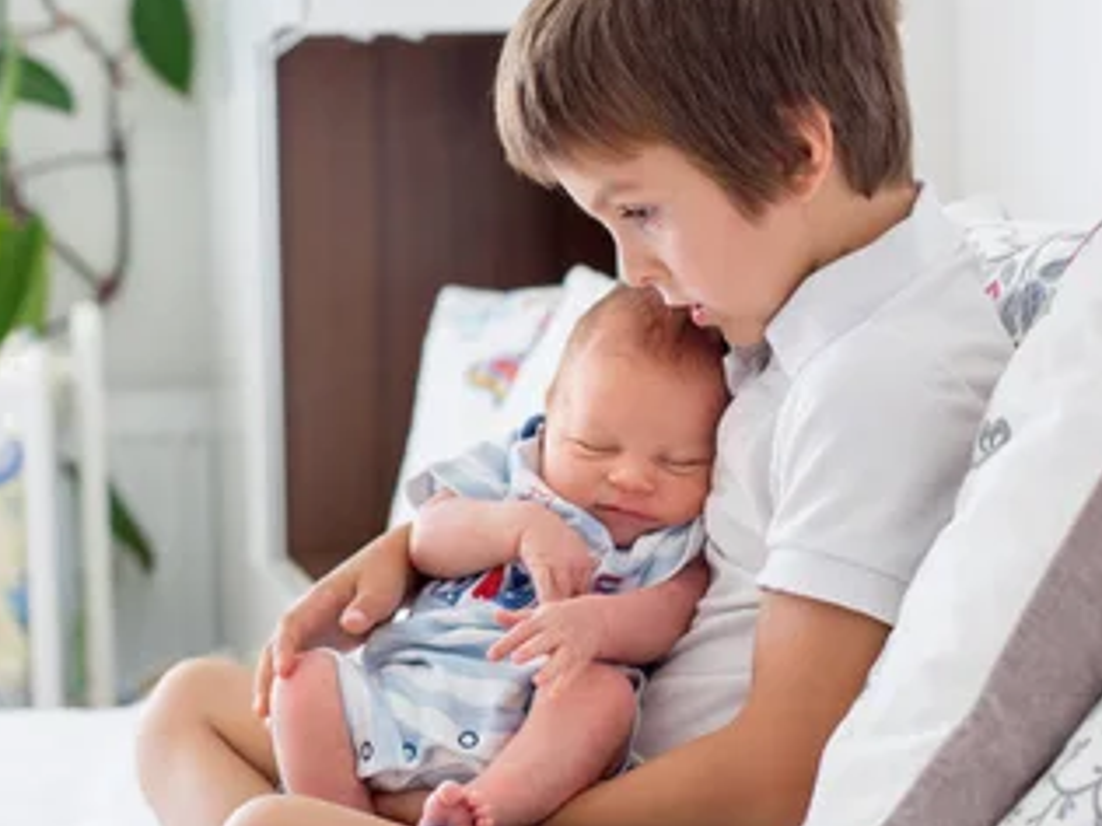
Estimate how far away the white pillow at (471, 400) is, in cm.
207.0
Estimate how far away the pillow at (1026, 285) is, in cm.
121.4
